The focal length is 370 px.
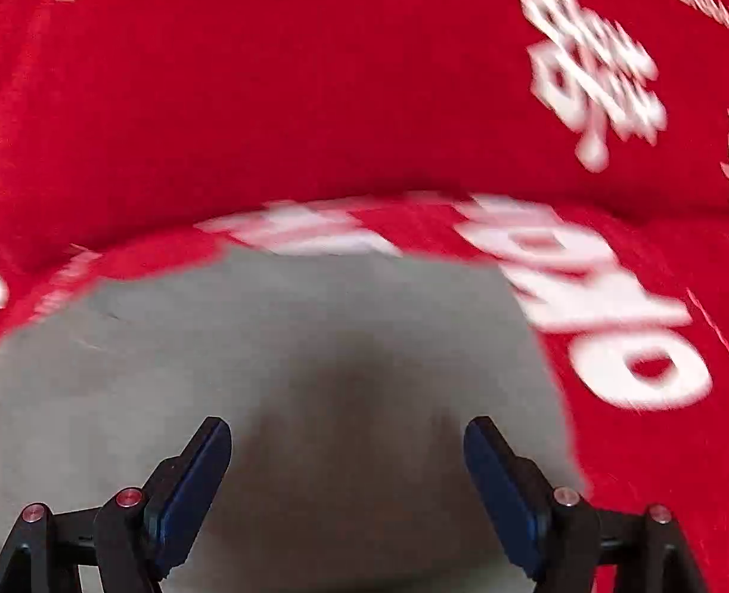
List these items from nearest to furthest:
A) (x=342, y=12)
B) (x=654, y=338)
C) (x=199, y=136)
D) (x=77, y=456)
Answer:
(x=77, y=456) → (x=654, y=338) → (x=342, y=12) → (x=199, y=136)

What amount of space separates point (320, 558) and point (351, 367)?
0.299ft

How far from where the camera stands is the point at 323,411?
160 mm

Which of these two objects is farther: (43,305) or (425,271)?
(43,305)

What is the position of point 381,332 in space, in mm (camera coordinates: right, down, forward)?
(9, 19, 193)

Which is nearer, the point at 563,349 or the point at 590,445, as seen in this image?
the point at 590,445

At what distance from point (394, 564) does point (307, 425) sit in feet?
0.237

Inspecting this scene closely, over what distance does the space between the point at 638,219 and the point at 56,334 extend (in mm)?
600

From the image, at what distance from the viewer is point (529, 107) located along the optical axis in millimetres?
263

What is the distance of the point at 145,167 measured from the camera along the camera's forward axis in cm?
26.2

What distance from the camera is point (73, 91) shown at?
210 mm

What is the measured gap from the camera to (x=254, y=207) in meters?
0.322

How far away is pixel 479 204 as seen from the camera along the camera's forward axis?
32.5 cm

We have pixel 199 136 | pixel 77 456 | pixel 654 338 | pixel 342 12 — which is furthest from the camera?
pixel 199 136

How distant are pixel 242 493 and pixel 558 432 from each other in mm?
141

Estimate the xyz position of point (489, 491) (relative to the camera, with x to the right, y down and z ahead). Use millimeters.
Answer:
(35, 53, 88)

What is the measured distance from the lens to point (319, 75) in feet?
0.792

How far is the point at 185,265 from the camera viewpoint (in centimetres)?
26.8

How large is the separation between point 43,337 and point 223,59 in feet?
0.857

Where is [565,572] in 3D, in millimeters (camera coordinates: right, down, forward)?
(39, 49, 46)

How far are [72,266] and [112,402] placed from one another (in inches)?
10.05

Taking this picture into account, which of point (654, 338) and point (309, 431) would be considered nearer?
point (309, 431)

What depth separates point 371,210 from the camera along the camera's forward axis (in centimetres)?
31.7
